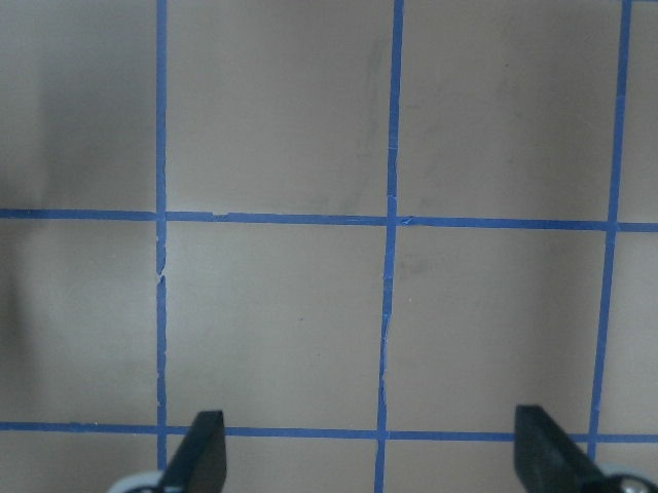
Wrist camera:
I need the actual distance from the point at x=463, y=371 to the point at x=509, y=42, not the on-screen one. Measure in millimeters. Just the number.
351
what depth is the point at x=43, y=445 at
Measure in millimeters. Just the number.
530
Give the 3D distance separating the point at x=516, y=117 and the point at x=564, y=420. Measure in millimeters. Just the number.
339
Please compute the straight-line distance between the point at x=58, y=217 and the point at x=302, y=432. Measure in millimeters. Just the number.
352
